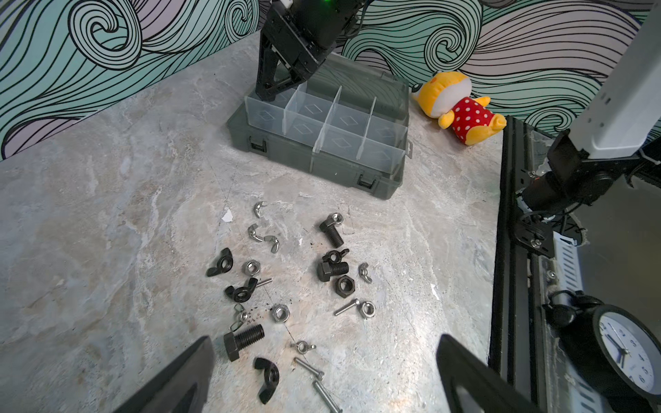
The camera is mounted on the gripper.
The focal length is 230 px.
**Question:** If the black bolt at (237, 341) got shoved away from the thin silver screw at (354, 303), would it move to the right from the camera's view?
**Answer:** no

**Question:** To pass between the thin silver screw at (354, 303) and the black bolt at (237, 341) without going around either, which side of the black bolt at (237, 341) should the fingers skim past, left or right?
**Answer:** right

